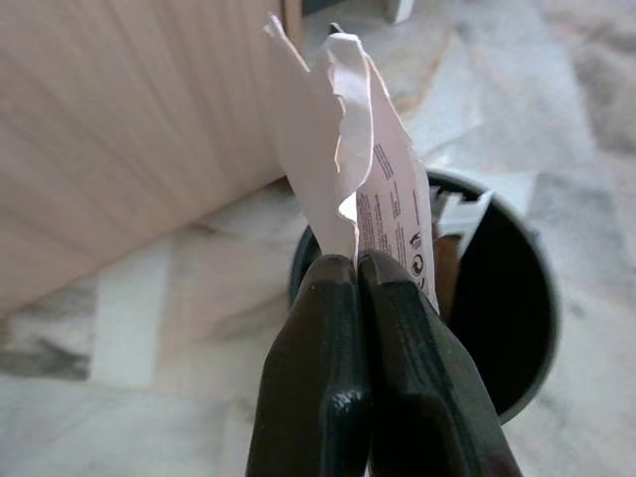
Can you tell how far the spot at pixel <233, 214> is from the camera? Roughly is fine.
81 cm
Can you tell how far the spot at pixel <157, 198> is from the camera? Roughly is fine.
54 cm
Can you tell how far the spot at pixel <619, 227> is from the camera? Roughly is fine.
80 cm
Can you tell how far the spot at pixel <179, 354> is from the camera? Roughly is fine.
68 cm
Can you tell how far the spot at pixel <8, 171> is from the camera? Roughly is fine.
37 cm
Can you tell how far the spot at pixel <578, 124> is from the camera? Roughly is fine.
86 cm
